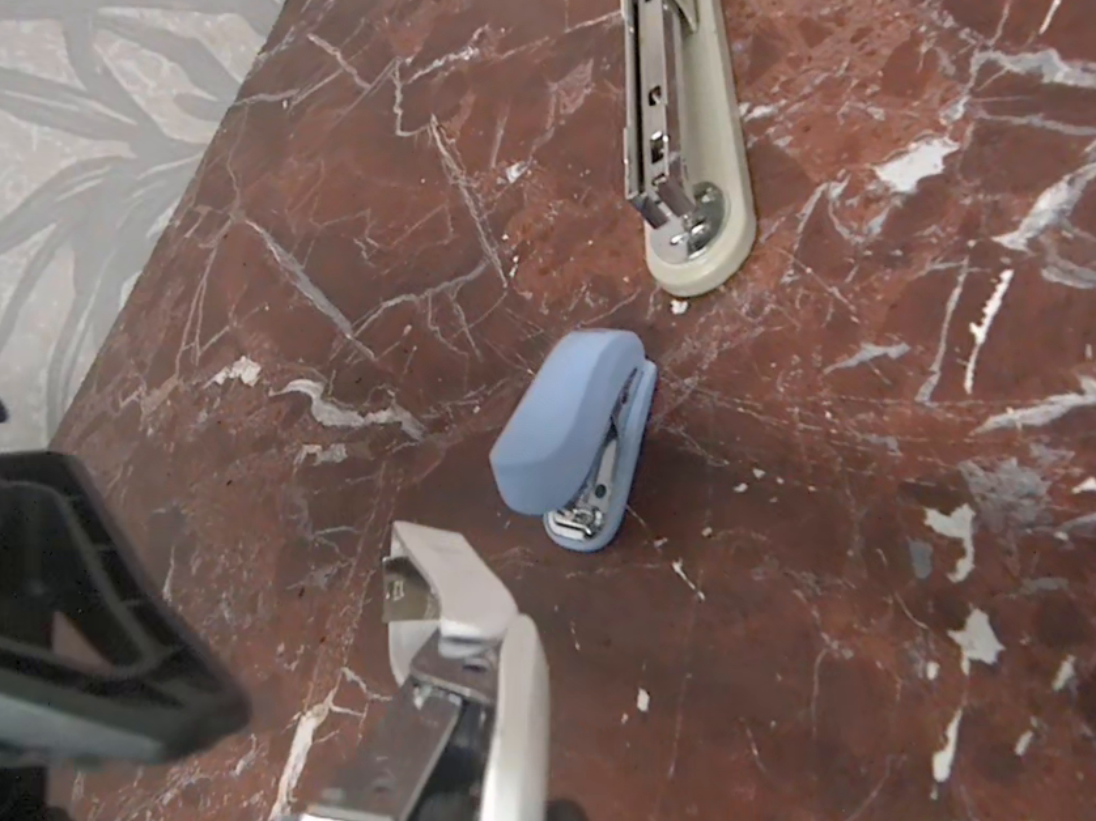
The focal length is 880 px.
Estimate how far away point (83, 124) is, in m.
0.678
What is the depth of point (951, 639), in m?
0.192
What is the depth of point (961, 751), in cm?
18.1
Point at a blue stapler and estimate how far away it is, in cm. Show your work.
Pixel: (570, 441)
Opposite edges: (510, 419), (638, 449)
Span in pixels = sqrt((638 - 510)^2 + (449 - 419)^2) = 131 px
Actual span: about 4.0 cm
Distance from the camera = focal length * actual span / span in pixels = 880 * 4.0 / 131 = 26.9 cm
